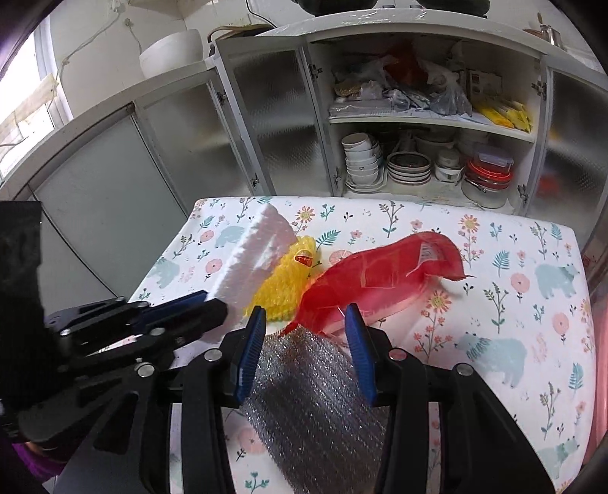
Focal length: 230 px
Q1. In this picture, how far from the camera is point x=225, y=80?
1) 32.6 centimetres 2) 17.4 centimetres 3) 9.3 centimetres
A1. 1) 32.6 centimetres

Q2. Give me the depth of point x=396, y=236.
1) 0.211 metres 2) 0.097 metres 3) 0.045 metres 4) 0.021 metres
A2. 1) 0.211 metres

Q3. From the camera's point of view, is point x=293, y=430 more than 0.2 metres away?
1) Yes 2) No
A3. 2) No

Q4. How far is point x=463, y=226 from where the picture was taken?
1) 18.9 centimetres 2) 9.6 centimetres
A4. 1) 18.9 centimetres

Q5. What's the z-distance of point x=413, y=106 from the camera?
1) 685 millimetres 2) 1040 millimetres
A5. 1) 685 millimetres

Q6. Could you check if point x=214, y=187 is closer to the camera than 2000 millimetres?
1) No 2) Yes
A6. 2) Yes

